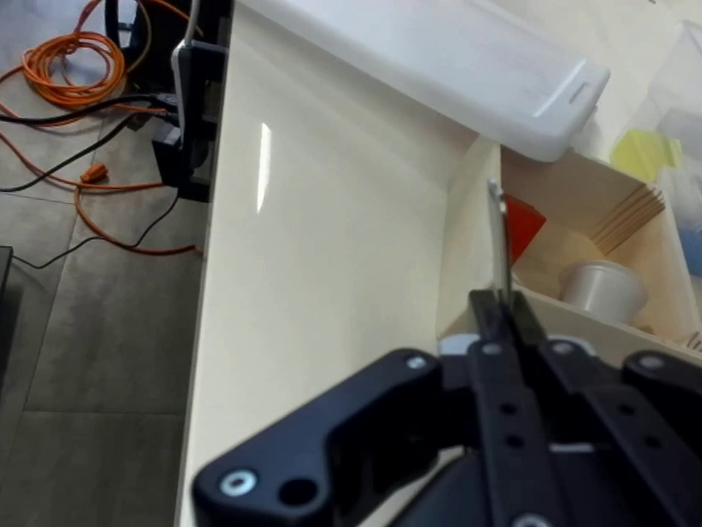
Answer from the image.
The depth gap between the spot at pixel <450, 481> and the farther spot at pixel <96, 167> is 120.6 cm.
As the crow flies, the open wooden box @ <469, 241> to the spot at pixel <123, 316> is 100.8 cm.
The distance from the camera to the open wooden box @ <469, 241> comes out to 29.1 cm.
